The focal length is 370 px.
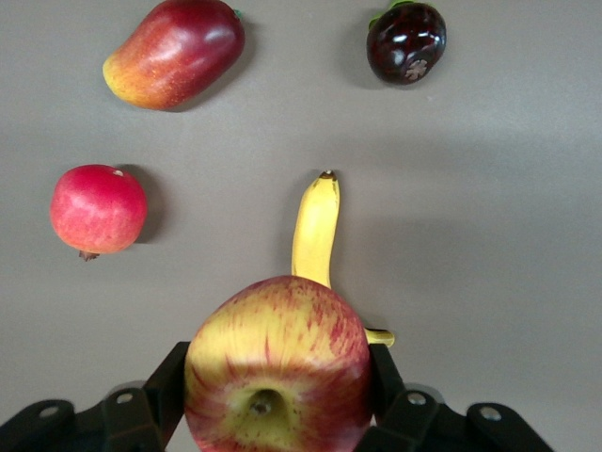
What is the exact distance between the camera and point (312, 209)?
323 millimetres

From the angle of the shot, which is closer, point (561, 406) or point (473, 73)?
point (473, 73)

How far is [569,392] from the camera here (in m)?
0.401

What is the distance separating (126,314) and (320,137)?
0.282m

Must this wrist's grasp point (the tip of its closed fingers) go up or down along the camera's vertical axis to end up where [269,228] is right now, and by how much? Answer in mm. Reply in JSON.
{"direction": "up", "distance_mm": 64}

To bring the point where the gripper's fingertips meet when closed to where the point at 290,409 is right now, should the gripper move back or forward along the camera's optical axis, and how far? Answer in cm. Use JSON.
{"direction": "back", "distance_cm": 4.6}

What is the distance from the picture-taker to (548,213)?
351 mm

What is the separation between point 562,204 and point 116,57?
419mm

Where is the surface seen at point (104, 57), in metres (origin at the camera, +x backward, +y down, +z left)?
(-0.331, -0.158, 0.183)

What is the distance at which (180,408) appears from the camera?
0.450 feet

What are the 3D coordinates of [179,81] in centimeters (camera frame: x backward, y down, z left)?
(-28.9, -11.8, 10.0)

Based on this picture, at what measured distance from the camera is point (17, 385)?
1.403 ft

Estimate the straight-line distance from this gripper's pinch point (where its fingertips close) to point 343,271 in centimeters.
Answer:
21.8

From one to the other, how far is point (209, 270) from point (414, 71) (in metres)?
0.267

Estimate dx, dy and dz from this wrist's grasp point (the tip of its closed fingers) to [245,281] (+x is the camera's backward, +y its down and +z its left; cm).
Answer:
(-21.7, -0.9, 5.0)

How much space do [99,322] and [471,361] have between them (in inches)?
16.25

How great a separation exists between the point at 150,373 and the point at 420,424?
0.397 meters

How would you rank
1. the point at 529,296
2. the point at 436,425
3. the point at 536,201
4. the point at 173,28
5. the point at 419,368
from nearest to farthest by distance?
the point at 436,425 → the point at 173,28 → the point at 536,201 → the point at 529,296 → the point at 419,368

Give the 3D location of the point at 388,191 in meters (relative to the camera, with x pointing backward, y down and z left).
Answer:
(-0.352, -0.037, -0.081)

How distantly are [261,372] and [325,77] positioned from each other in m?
0.282

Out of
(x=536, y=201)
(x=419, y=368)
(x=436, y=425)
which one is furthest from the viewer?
(x=419, y=368)

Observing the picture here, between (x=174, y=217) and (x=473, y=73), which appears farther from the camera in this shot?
(x=174, y=217)

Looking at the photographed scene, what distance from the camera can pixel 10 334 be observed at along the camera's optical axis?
41.0 cm

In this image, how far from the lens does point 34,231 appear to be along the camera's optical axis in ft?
1.237

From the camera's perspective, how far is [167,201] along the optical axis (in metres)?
0.363

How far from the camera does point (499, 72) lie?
321 millimetres
